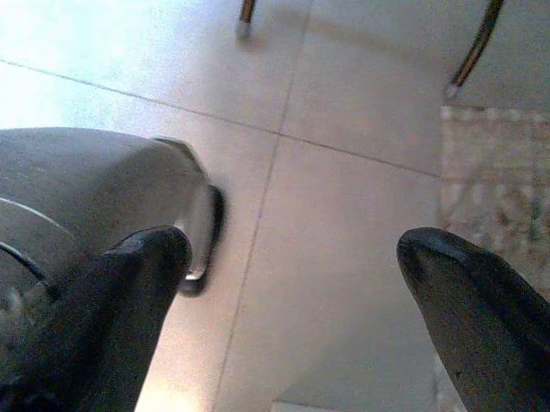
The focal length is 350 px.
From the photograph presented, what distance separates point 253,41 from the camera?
1.992 ft

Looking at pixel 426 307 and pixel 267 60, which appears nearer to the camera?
pixel 426 307

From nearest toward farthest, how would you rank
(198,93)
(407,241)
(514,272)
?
(514,272) < (407,241) < (198,93)

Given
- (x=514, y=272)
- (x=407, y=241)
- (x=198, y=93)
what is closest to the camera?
(x=514, y=272)

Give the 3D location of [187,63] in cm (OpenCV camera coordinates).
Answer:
(-15.0, -23.7, 59.5)

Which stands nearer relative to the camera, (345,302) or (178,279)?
(178,279)

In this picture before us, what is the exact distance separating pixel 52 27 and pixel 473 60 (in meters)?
0.72

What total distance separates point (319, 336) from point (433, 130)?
1.461 ft

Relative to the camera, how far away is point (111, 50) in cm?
58.2

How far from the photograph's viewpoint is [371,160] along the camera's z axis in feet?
2.10

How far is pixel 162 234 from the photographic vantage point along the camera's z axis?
93mm

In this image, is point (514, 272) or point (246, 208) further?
point (246, 208)

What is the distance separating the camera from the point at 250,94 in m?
0.61

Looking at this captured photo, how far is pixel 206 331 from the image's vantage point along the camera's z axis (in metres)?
0.60

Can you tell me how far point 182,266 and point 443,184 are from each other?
66.5cm

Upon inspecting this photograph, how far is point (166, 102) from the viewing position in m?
0.59

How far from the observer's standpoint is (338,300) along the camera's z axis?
632 millimetres

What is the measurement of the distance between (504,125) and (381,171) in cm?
27.5

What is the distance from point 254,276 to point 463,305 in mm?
556

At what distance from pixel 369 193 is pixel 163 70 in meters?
0.43

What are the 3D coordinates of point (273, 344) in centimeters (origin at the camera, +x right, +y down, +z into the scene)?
(-0.1, 25.9, 61.7)

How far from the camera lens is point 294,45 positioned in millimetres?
617

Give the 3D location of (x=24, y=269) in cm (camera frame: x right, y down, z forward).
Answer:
(-7.4, 2.1, 10.2)
